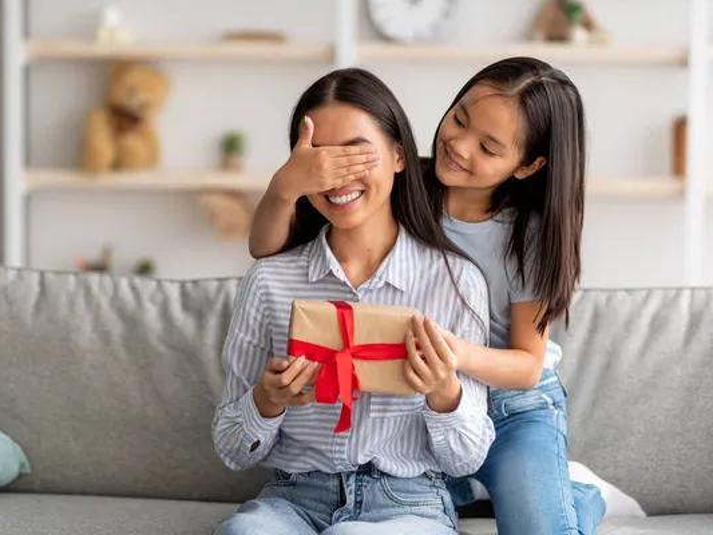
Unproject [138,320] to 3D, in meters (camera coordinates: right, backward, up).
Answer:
(-0.45, -2.22, -0.11)

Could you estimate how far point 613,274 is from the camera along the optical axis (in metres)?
4.77

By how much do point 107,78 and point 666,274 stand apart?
2.65 m

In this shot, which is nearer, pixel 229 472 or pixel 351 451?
pixel 351 451

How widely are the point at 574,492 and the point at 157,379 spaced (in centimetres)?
86

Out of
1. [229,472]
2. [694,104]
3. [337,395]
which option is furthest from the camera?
[694,104]

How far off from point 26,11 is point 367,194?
11.8 feet

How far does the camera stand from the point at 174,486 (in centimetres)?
217

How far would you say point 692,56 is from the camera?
14.4 feet

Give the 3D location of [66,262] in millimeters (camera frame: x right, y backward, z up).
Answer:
(-1327, -4921, 21)

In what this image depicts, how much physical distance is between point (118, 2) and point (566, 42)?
198 cm

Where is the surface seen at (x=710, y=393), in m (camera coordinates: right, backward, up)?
(0.71, -2.14, -0.25)

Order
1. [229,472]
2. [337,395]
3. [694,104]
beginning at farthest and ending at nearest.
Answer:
[694,104]
[229,472]
[337,395]

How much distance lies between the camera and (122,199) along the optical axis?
489 cm

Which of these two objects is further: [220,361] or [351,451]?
[220,361]

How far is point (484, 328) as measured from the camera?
183cm

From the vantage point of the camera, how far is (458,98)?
1.95 m

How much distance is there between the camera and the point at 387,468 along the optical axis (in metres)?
1.77

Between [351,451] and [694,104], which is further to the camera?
[694,104]

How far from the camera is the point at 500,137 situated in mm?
1861

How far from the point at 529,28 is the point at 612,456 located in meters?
2.97

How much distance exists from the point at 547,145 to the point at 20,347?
3.71 ft

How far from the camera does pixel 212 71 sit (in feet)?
15.8
